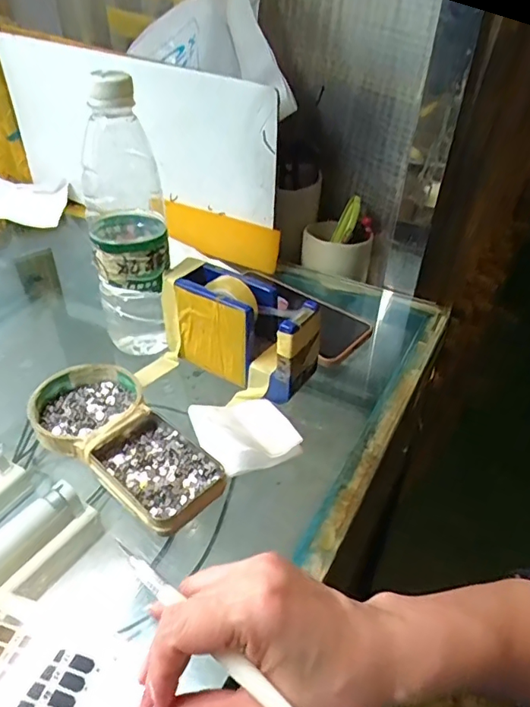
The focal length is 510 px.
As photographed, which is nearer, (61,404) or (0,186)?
(61,404)

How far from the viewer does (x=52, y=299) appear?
90.0cm

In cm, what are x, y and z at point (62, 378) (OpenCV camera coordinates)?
(-16.8, 2.1, 42.3)

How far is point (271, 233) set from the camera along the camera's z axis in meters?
0.591

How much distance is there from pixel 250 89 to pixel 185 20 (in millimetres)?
188

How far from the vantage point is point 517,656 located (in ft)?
0.836

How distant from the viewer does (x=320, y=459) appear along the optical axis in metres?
0.636

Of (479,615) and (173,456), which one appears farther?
(173,456)

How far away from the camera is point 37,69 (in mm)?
644

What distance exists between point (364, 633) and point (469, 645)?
0.056 meters

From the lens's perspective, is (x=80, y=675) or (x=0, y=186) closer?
(x=80, y=675)

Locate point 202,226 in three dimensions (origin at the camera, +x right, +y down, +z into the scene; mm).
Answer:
(-78, -158, 633)

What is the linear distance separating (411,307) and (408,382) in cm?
13.2

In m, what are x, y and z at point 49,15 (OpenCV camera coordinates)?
(-0.362, -0.568, 0.856)

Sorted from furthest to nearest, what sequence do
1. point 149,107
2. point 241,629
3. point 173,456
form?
point 149,107
point 173,456
point 241,629

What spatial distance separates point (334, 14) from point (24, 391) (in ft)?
2.028

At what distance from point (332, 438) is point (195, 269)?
0.308 m

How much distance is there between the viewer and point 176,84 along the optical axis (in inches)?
21.47

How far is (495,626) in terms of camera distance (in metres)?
0.261

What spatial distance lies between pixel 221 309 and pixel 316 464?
0.305 metres

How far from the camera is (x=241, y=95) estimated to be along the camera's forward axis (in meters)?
0.512

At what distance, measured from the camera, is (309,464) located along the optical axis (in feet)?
2.085

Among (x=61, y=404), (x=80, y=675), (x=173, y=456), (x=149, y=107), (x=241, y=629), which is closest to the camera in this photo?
(x=241, y=629)
